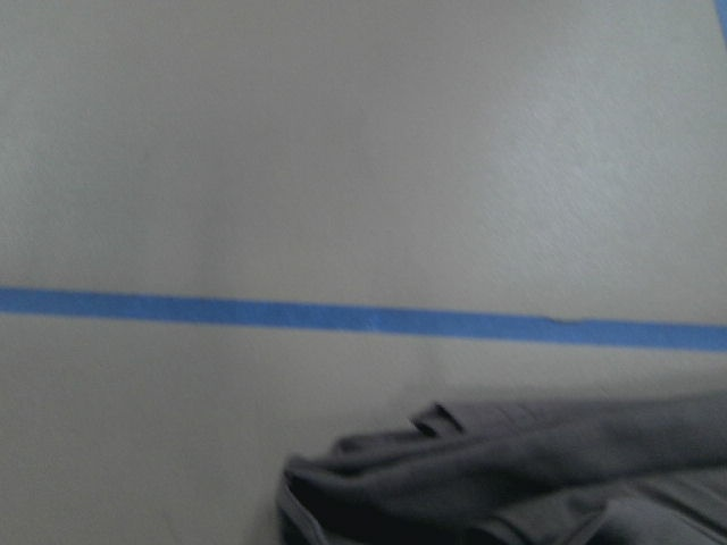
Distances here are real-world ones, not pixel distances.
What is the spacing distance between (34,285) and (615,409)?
0.223 meters

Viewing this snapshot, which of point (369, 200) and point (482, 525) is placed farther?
point (369, 200)

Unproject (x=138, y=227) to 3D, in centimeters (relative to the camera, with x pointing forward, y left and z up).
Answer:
(21.6, 9.2, 2.0)

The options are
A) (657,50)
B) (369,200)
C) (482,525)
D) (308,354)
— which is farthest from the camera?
(657,50)

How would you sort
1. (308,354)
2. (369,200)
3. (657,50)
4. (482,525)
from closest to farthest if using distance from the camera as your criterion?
(482,525), (308,354), (369,200), (657,50)

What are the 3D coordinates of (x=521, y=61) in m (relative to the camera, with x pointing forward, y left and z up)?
(0.243, -0.073, 0.099)

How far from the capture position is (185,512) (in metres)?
0.179

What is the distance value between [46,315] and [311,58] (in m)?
0.158

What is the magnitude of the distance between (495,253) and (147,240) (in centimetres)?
14.0

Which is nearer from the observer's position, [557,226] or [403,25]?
[557,226]

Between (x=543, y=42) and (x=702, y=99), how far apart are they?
75 millimetres

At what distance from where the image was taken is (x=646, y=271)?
0.207m

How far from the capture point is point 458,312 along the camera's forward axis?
7.94 inches

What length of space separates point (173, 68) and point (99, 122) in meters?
0.041

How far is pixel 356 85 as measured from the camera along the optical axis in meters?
0.239

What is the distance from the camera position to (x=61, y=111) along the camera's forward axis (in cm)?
23.7

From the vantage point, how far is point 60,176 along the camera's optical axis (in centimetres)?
22.5

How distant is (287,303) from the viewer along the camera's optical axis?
8.03 inches

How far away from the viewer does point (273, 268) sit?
20.9cm

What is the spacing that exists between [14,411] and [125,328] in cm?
4.8

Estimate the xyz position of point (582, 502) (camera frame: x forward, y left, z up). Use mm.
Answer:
(172, -71, -74)

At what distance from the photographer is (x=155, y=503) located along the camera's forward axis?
0.590 feet

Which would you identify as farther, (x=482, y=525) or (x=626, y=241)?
(x=626, y=241)
